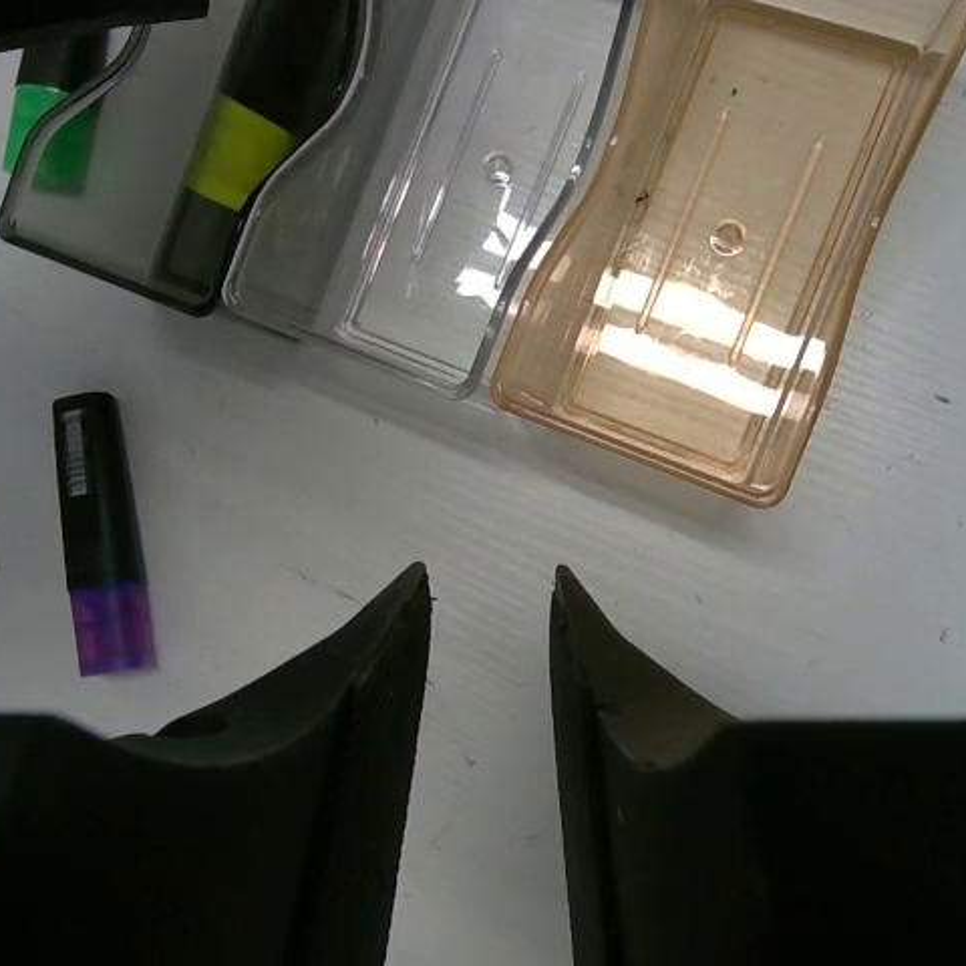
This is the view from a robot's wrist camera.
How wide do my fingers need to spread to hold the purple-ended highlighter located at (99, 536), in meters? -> approx. 0.026 meters
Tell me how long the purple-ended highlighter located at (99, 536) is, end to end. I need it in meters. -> approx. 0.105 meters
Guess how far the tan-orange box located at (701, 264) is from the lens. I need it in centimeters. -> approx. 25.9 centimeters
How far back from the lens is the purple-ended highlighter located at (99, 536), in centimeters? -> approx. 28.8 centimeters
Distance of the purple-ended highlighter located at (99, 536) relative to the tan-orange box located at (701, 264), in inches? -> approx. 9.2 inches
